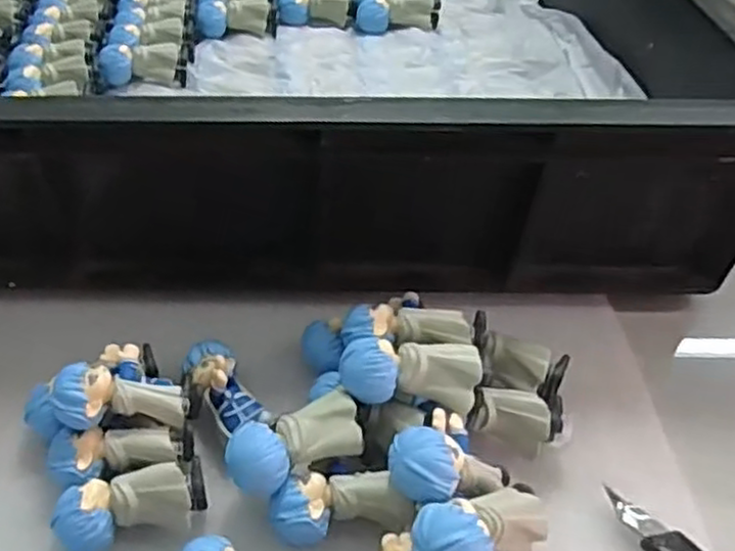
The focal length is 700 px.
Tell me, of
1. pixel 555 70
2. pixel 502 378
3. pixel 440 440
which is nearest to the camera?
pixel 440 440

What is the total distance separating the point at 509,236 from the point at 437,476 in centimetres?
14.6

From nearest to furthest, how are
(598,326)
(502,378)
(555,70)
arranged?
(502,378) < (598,326) < (555,70)

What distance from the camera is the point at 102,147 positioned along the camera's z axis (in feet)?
1.032

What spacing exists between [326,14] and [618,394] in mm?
345

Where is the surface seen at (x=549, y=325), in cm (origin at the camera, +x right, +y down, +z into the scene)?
(9.4, 2.5, 39.6)

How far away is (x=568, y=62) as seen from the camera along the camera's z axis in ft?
1.731

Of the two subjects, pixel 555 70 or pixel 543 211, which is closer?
pixel 543 211

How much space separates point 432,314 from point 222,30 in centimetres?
31.3

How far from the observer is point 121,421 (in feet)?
0.983

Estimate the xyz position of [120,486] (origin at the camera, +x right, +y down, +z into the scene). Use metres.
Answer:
(-0.100, 0.085, 0.275)

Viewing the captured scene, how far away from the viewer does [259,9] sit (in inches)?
20.00

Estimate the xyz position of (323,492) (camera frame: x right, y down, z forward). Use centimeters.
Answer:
(-1.9, 8.7, 29.1)

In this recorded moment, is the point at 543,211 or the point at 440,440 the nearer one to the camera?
the point at 440,440

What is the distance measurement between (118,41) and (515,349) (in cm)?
33.7

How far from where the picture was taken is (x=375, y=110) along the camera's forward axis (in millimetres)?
311

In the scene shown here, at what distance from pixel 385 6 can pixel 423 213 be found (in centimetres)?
24.9

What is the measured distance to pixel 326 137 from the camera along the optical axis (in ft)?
1.026

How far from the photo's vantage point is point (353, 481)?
29.2cm

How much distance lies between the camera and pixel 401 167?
338 mm

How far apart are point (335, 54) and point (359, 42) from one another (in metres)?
0.028

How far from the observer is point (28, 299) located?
36.0cm

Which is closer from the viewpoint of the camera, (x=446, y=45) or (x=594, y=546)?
(x=594, y=546)
